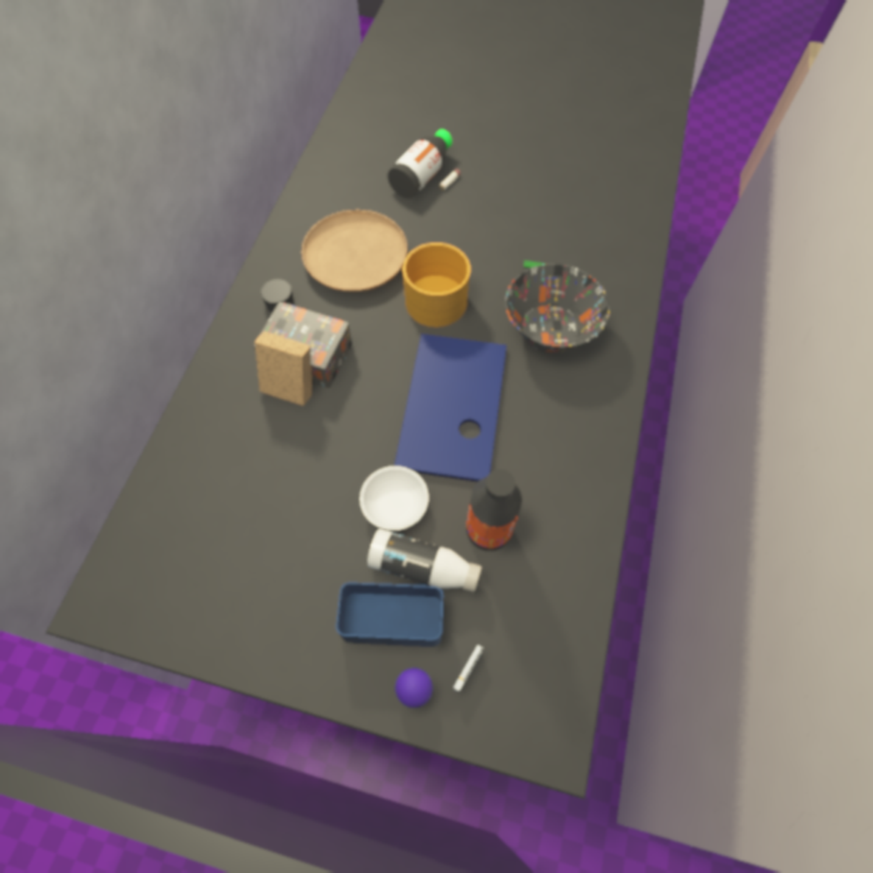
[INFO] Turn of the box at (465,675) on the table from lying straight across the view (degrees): 58
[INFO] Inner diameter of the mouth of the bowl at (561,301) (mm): 137
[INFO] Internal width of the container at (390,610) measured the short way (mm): 54
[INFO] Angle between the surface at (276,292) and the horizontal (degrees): 1
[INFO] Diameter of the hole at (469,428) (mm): 30
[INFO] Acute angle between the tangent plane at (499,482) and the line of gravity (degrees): 90
